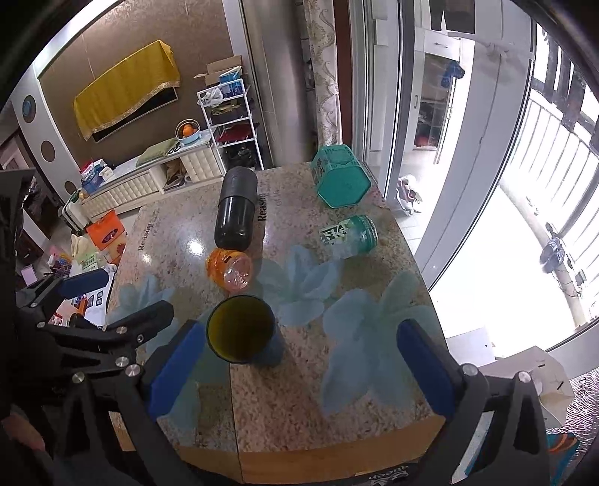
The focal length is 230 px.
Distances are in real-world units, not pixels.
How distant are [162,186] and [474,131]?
2.175 meters

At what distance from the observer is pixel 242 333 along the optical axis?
27.5 cm

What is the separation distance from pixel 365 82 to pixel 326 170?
129.2 centimetres

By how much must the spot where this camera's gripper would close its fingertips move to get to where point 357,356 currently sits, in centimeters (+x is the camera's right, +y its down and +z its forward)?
(7.7, 10.6, 16.6)

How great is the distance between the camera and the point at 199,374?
11.68 inches

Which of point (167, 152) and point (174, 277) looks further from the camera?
point (167, 152)

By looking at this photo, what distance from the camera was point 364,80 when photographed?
113.8 cm

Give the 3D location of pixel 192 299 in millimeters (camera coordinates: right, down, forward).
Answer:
(-197, 79, 375)

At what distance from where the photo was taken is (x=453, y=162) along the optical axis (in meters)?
0.551

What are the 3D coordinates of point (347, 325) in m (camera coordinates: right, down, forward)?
(0.067, 0.103, 0.324)

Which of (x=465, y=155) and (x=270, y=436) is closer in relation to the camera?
(x=270, y=436)

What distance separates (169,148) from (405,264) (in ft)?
6.260

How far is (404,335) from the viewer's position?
0.100 metres

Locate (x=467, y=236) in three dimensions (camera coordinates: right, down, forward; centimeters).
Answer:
(52.9, -5.8, 59.3)

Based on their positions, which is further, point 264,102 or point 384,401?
point 264,102

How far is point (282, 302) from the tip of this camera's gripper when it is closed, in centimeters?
23.2

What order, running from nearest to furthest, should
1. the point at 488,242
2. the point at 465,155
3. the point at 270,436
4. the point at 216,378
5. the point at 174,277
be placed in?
the point at 270,436, the point at 216,378, the point at 174,277, the point at 465,155, the point at 488,242

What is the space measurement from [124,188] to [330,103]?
1.887m

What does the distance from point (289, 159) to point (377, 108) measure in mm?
787

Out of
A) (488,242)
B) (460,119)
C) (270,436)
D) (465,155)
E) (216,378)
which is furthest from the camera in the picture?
(460,119)

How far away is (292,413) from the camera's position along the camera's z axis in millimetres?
257

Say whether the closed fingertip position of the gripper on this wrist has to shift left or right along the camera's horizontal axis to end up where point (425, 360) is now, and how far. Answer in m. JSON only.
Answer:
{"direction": "right", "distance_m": 0.051}

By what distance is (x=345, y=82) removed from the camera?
3.851 ft

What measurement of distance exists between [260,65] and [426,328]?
162.6 cm

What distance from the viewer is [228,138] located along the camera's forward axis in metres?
1.540

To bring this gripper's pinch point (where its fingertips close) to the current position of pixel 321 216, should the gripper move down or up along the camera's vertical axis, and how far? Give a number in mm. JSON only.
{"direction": "up", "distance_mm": 114}

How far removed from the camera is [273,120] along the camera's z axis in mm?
1438
